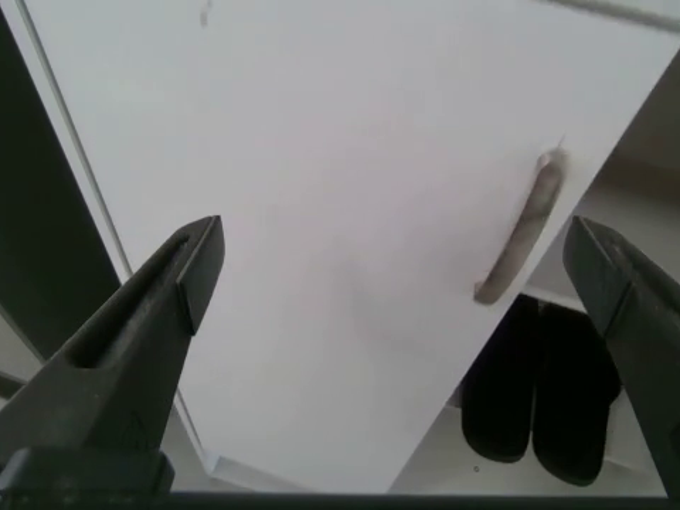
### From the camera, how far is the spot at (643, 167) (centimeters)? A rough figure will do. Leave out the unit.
46

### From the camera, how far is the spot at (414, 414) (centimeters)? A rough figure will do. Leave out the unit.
37

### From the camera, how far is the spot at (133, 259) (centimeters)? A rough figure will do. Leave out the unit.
32

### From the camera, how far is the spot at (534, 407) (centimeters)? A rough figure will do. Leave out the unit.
53

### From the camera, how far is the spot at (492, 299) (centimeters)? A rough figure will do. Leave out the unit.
26

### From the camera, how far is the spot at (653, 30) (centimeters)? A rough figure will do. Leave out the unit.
16

